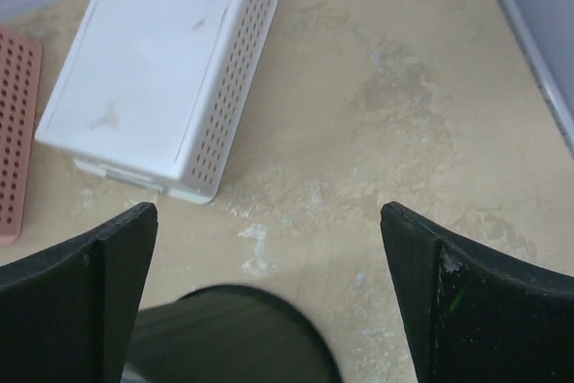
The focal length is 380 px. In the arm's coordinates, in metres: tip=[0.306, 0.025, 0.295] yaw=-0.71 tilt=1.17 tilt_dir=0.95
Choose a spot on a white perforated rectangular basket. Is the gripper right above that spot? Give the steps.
White perforated rectangular basket: pixel (145, 106)
Where the gripper would land: (324, 251)
Error right in the image ≈ -0.175 m
Error up in the image ≈ 0.147 m
Image right, in the arm's axes = (cos(yaw), sin(yaw)) = (cos(-0.71), sin(-0.71)) = (0.758, -0.652)
Image up, in the arm's axes = (-sin(yaw), cos(yaw)) = (0.652, 0.758)
Move = error right × image right + error up × image up = -0.175 × (0.758, -0.652) + 0.147 × (0.652, 0.758) = (-0.037, 0.226) m
Goal = tip + move = (0.306, 0.025) + (-0.037, 0.226) = (0.269, 0.251) m
Length of the move = √((-0.037)² + 0.226²) = 0.229 m
Lined up (within 0.02 m)? 0.229 ≥ 0.02, so no
